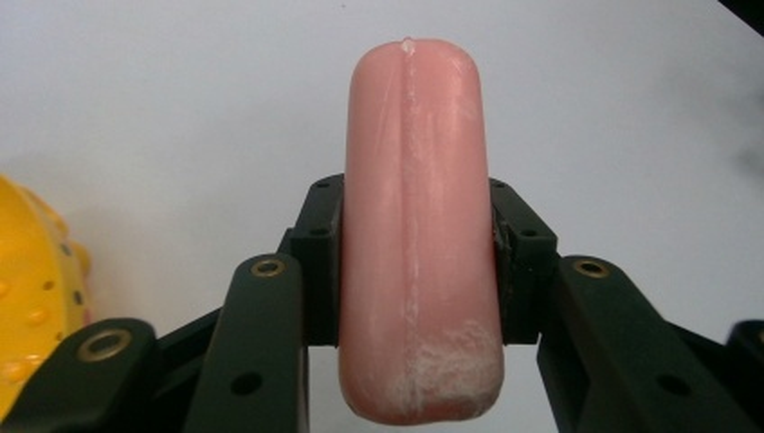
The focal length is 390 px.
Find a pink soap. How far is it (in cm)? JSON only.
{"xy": [420, 329], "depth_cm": 7.5}
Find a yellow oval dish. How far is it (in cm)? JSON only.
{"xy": [45, 320], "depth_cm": 16.3}
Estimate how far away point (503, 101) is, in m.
0.287
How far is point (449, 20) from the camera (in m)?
0.316
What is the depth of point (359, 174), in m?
0.089
